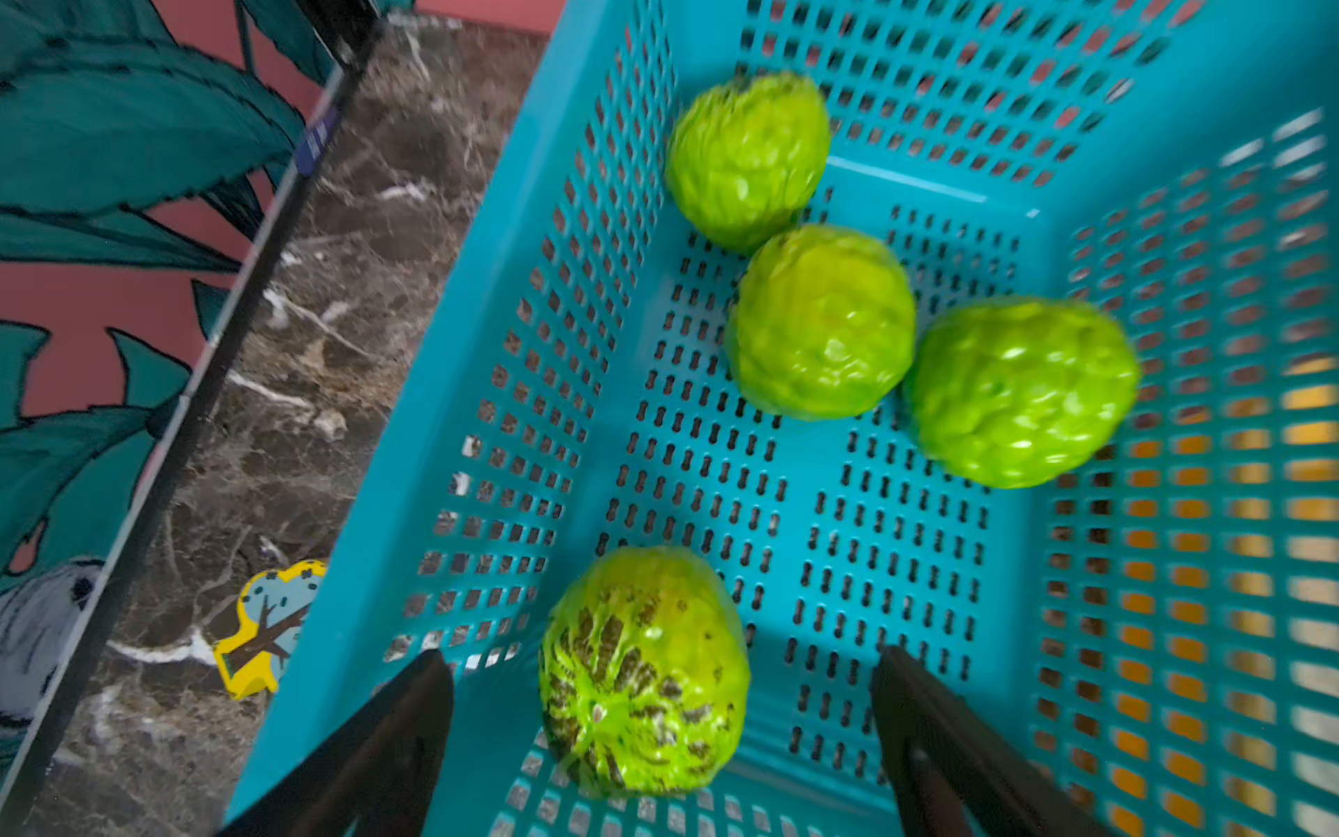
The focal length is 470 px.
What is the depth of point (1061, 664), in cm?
17.6
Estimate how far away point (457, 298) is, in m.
0.12
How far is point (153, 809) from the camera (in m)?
0.19
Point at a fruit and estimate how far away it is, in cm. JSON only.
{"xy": [644, 660], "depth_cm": 13.9}
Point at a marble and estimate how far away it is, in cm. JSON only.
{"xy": [150, 757], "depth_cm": 19.4}
